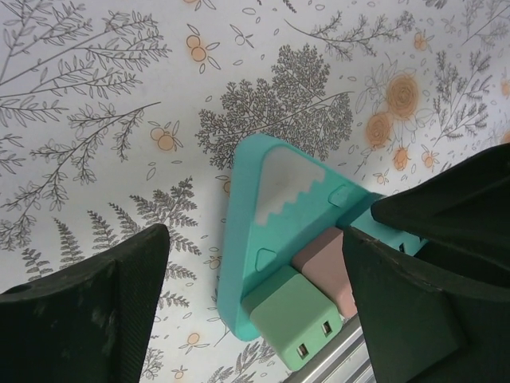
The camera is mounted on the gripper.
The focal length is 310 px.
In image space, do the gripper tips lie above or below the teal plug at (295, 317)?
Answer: above
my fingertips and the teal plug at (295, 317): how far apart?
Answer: roughly 58 mm
